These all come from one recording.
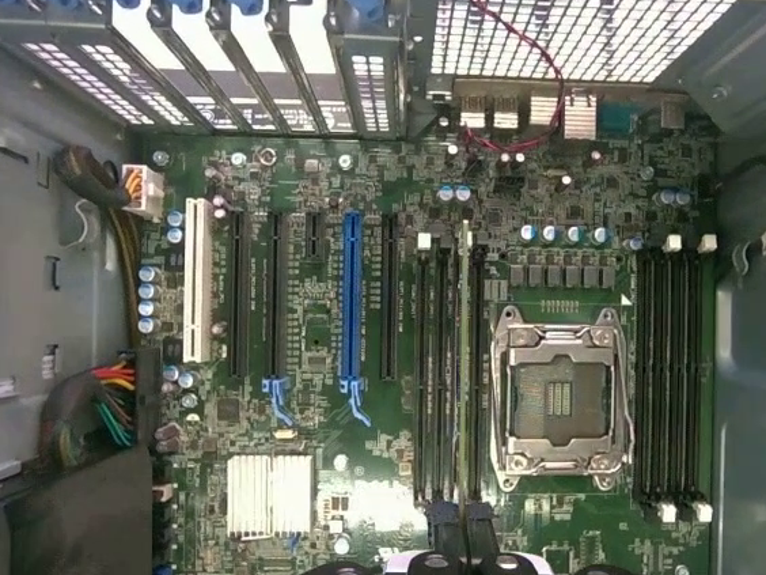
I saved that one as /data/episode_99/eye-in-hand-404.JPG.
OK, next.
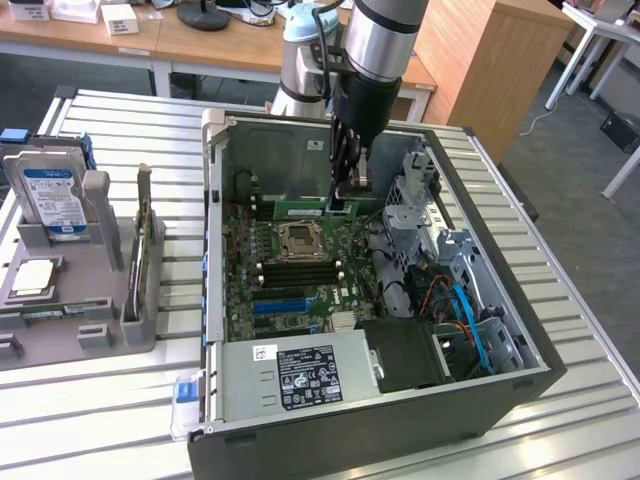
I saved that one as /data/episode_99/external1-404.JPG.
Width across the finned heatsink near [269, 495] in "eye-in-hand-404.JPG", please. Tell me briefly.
Around 45 mm, I'd say.
